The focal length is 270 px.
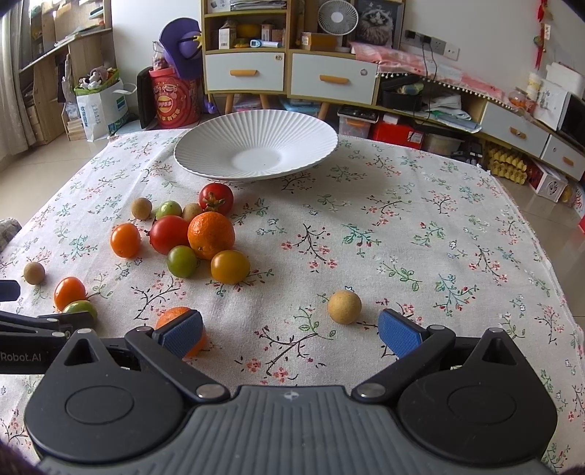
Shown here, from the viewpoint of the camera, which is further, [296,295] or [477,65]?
[477,65]

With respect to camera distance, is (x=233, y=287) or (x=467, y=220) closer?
(x=233, y=287)

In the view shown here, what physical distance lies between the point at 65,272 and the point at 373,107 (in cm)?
120.9

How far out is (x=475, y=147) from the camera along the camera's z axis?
1011mm

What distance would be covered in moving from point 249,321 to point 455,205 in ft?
0.989

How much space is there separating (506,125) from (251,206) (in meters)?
1.358

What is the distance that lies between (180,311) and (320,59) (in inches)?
44.44

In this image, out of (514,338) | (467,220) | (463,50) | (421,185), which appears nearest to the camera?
(514,338)

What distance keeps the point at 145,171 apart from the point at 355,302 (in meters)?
0.330

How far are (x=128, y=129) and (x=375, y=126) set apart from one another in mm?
1327

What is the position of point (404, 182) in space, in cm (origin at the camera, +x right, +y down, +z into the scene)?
(15.9, -9.2, 34.9)

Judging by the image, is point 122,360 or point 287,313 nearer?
point 122,360

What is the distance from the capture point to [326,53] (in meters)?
0.897

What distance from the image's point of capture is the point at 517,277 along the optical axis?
229 mm

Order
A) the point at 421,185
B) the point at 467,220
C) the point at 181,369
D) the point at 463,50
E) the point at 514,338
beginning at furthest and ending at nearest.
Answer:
1. the point at 463,50
2. the point at 421,185
3. the point at 467,220
4. the point at 514,338
5. the point at 181,369

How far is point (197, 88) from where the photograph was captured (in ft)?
3.938

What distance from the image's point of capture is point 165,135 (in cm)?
43.2

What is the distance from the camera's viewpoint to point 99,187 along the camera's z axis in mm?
324

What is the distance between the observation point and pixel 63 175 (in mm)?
1001

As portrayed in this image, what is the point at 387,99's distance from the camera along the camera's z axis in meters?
0.994

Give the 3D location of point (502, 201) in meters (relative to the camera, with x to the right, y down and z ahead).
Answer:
(0.343, -0.075, 0.336)

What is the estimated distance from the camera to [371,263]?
24.5 cm

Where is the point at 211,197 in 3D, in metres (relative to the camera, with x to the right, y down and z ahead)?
(-0.078, -0.050, 0.259)
